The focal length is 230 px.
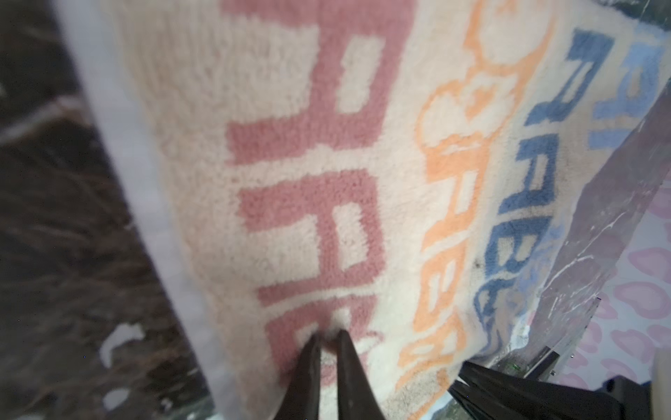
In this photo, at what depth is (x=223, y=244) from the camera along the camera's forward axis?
0.202ft

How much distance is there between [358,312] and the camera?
93 millimetres

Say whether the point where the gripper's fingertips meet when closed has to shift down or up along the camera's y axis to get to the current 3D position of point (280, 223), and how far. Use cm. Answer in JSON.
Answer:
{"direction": "up", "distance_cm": 4.7}

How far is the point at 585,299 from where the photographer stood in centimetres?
41.0

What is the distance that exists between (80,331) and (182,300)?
0.84 inches

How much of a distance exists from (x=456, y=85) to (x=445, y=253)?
0.065m

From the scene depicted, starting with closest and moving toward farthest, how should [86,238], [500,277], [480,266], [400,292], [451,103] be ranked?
[86,238] < [451,103] < [400,292] < [480,266] < [500,277]

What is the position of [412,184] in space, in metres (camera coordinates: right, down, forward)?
(0.030, -0.008, 0.080)

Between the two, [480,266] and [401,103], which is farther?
[480,266]

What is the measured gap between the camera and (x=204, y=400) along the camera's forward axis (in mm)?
80

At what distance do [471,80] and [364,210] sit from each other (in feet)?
0.169

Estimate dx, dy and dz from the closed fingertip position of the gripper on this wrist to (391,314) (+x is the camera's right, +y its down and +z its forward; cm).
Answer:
(2.9, -0.8, 0.9)

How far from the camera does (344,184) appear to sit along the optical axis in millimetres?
69

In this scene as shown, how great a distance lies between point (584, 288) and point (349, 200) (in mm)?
513

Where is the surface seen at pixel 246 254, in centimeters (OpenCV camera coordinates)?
(-2.2, 1.1, 6.4)

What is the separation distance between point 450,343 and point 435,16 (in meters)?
0.155

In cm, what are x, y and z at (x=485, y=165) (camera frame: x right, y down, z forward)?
(6.5, -1.7, 9.6)

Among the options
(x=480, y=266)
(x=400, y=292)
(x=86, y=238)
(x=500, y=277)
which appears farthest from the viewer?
(x=500, y=277)

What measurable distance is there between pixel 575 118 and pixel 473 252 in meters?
0.081

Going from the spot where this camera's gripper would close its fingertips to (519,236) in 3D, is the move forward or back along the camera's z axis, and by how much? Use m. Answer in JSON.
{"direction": "forward", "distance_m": 0.041}

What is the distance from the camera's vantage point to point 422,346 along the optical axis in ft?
0.420

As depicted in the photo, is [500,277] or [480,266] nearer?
[480,266]

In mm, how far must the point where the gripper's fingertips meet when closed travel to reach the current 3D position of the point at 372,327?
22

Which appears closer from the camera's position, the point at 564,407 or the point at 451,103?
the point at 451,103

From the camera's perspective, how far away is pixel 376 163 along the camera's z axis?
0.232 feet

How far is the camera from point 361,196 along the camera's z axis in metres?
0.073

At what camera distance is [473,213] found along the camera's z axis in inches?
4.12
